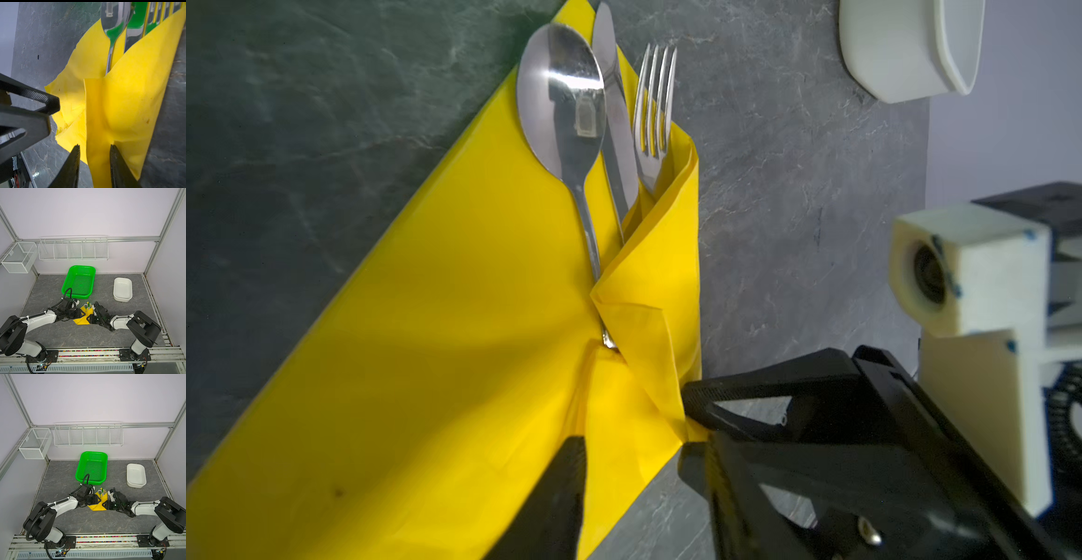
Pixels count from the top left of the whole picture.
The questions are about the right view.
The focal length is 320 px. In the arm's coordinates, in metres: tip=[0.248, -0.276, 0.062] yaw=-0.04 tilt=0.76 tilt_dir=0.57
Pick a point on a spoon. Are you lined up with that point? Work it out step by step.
Spoon: at (559, 97)
Going straight down, the gripper lands at: (567, 401)
Error right in the image ≈ -0.008 m
Error up in the image ≈ 0.108 m
Image right, in the arm's axes = (cos(yaw), sin(yaw)) = (cos(-0.04), sin(-0.04)) = (0.999, -0.040)
Image up, in the arm's axes = (-sin(yaw), cos(yaw)) = (0.040, 0.999)
Move = error right · image right + error up · image up = -0.008 · (0.999, -0.040) + 0.108 · (0.040, 0.999) = (-0.004, 0.108) m
New position = tip + move = (0.248, -0.276) + (-0.004, 0.108) = (0.244, -0.168) m
Distance to move = √((-0.004)² + 0.108²) = 0.108 m
Lined up (within 0.02 m)? 0.108 ≥ 0.02, so no
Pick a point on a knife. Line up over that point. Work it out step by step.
Knife: at (612, 88)
Going straight down, the gripper lands at: (567, 401)
Error right in the image ≈ 0.019 m
Error up in the image ≈ 0.122 m
Image right, in the arm's axes = (cos(yaw), sin(yaw)) = (cos(-0.04), sin(-0.04)) = (0.999, -0.040)
Image up, in the arm's axes = (-sin(yaw), cos(yaw)) = (0.040, 0.999)
Move = error right · image right + error up · image up = 0.019 · (0.999, -0.040) + 0.122 · (0.040, 0.999) = (0.024, 0.121) m
New position = tip + move = (0.248, -0.276) + (0.024, 0.121) = (0.272, -0.155) m
Distance to move = √(0.024² + 0.121²) = 0.123 m
Lined up already (within 0.02 m)? 0.123 ≥ 0.02, so no
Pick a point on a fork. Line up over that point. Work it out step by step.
Fork: at (654, 106)
Going straight down, the gripper lands at: (567, 401)
Error right in the image ≈ 0.044 m
Error up in the image ≈ 0.122 m
Image right, in the arm's axes = (cos(yaw), sin(yaw)) = (cos(-0.04), sin(-0.04)) = (0.999, -0.040)
Image up, in the arm's axes = (-sin(yaw), cos(yaw)) = (0.040, 0.999)
Move = error right · image right + error up · image up = 0.044 · (0.999, -0.040) + 0.122 · (0.040, 0.999) = (0.049, 0.120) m
New position = tip + move = (0.248, -0.276) + (0.049, 0.120) = (0.297, -0.156) m
Distance to move = √(0.049² + 0.120²) = 0.130 m
Lined up already (within 0.02 m)? 0.130 ≥ 0.02, so no
